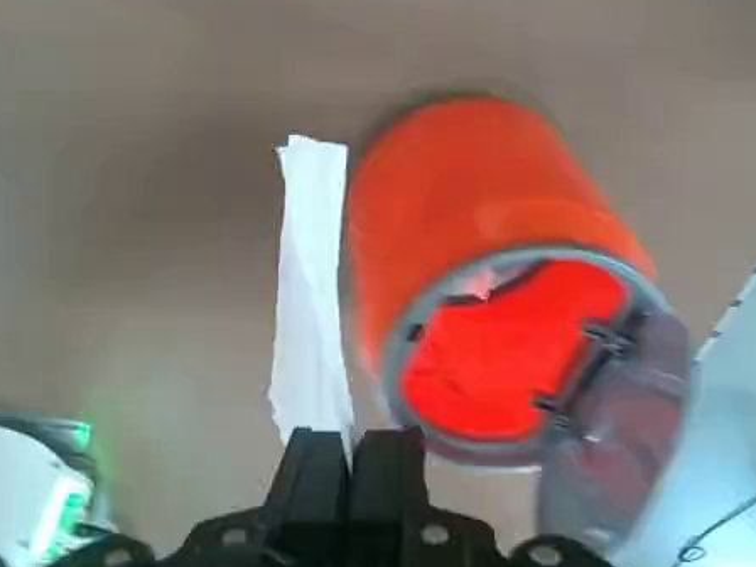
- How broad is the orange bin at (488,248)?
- 170 millimetres
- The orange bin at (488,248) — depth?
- 324 millimetres
